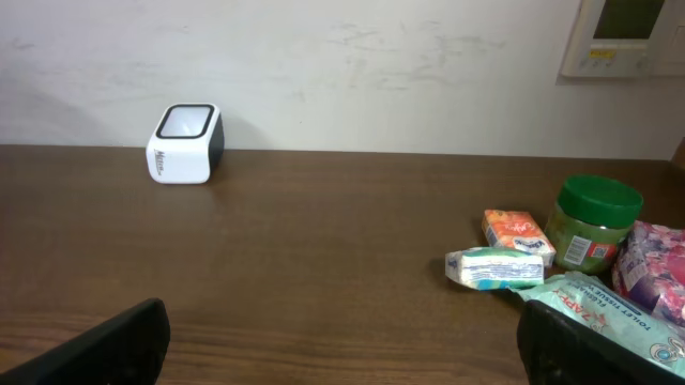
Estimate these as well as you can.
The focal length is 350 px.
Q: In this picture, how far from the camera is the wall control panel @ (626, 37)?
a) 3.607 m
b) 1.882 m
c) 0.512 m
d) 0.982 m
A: c
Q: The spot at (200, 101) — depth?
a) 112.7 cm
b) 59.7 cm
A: b
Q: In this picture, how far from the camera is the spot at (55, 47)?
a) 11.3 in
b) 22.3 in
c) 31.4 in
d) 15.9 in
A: b
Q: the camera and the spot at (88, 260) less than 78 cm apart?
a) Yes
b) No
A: a
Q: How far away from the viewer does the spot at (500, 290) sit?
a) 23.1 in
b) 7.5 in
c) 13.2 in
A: c
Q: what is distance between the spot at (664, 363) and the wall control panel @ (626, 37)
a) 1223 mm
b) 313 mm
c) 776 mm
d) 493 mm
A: d
